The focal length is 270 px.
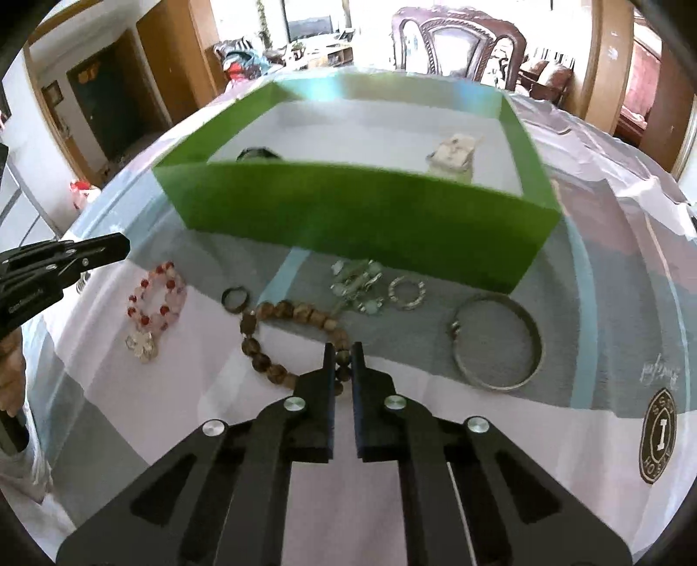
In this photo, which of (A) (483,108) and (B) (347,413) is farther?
(A) (483,108)

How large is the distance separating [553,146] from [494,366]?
34.8 cm

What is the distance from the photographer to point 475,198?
0.339 feet

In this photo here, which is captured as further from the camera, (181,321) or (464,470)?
(181,321)

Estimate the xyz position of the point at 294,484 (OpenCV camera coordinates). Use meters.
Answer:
(-0.025, 0.100, 0.104)

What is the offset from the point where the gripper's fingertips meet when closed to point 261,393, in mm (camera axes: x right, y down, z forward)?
(-47, 24, 4)

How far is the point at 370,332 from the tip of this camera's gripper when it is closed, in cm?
2.4

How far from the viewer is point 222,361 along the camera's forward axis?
0.477ft

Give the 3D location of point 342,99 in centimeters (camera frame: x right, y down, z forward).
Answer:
(-0.3, -21.3, 25.9)

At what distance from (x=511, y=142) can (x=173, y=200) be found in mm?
294

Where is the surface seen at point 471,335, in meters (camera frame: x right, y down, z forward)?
(0.072, 0.029, 0.138)

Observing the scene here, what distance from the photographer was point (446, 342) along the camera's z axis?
13.9 cm

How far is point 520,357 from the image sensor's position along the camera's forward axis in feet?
0.413

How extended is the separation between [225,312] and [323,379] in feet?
0.330

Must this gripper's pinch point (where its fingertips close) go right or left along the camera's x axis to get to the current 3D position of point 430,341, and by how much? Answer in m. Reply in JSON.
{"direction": "right", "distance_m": 0.046}

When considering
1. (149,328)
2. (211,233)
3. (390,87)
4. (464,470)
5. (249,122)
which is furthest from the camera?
(249,122)

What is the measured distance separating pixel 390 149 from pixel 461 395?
0.230m

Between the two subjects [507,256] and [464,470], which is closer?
[464,470]

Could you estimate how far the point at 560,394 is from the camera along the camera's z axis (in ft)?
0.352

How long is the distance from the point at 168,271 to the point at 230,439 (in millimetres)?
170

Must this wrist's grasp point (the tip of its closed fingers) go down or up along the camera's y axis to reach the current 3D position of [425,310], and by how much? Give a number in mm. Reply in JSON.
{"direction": "up", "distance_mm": 21}

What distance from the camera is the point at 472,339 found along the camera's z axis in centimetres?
13.7

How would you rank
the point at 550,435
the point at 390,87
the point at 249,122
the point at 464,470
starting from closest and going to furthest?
the point at 464,470
the point at 550,435
the point at 390,87
the point at 249,122

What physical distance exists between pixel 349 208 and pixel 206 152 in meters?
0.177

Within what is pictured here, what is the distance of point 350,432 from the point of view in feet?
0.388

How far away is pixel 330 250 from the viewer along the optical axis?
17.6 cm

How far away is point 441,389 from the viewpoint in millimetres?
124
